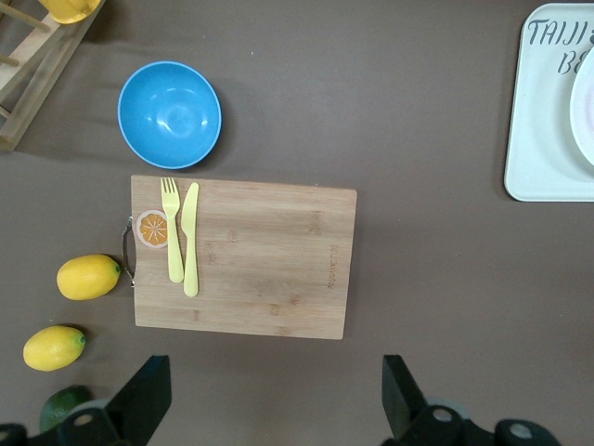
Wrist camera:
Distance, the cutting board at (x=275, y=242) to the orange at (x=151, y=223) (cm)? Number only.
18.4

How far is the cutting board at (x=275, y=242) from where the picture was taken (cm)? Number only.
53.7

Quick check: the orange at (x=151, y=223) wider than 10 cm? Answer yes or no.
no

